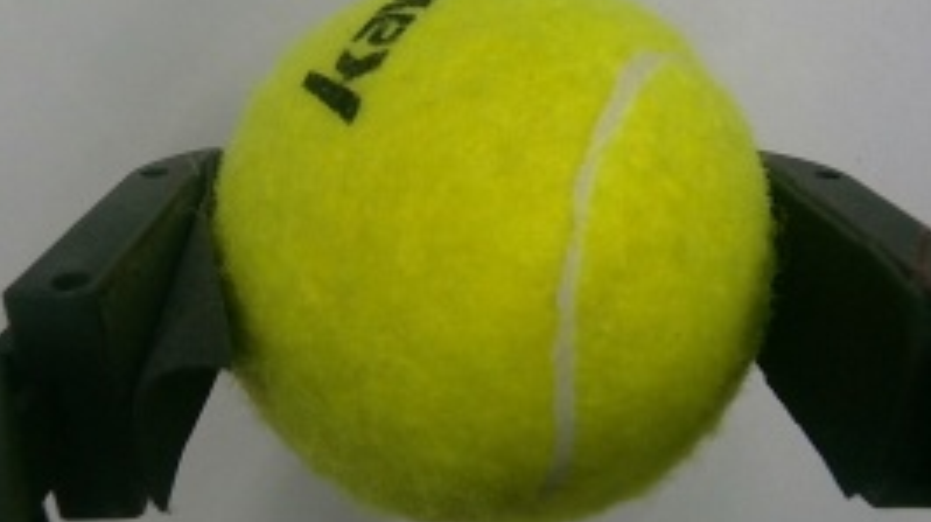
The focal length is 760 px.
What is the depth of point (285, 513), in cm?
16.0
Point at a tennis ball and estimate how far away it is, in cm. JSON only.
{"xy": [495, 225], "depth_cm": 6.5}
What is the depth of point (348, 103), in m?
0.070
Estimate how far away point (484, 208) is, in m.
0.065
